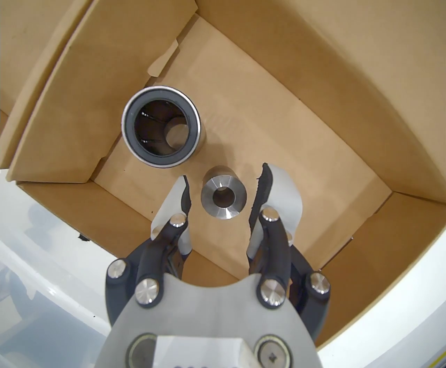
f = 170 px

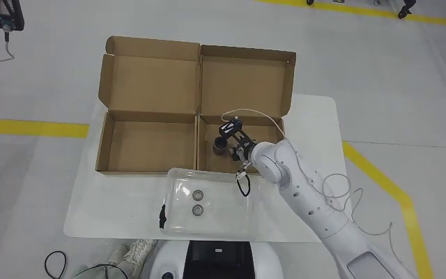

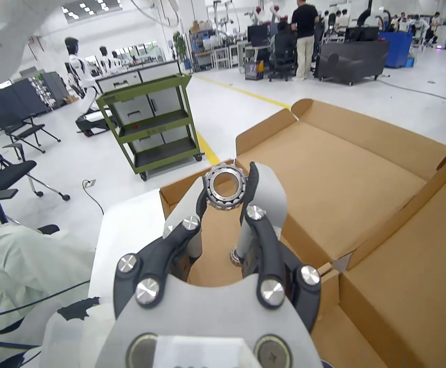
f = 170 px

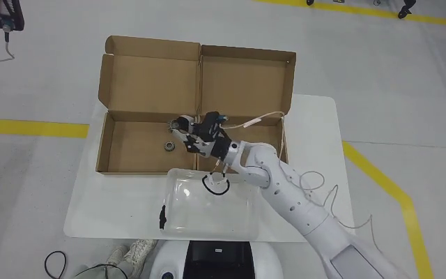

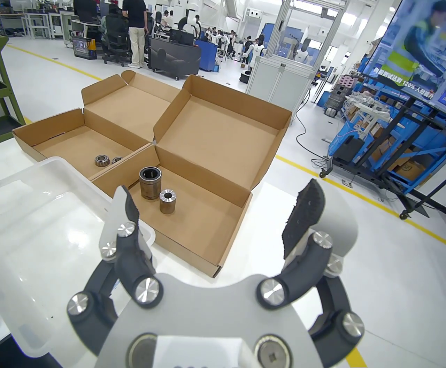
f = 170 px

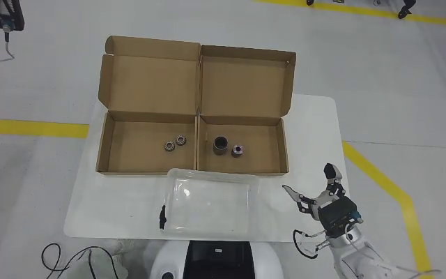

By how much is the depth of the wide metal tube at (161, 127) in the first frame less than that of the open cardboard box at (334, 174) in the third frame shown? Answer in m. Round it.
0.15 metres.

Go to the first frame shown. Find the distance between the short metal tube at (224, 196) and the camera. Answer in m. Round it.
0.14 metres.

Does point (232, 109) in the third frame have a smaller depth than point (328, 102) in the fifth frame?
Yes.

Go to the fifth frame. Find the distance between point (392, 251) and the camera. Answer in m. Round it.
1.33 metres.

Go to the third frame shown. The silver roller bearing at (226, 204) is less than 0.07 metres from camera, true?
No.

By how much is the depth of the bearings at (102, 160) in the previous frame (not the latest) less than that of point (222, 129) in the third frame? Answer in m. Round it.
1.66 metres.

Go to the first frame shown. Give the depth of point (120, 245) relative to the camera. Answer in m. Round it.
0.14 metres.

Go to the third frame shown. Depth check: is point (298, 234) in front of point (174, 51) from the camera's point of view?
Yes.

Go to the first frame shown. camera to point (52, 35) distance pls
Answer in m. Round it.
0.09 metres.

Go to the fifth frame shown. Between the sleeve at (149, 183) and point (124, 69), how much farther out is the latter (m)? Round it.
2.79 metres.

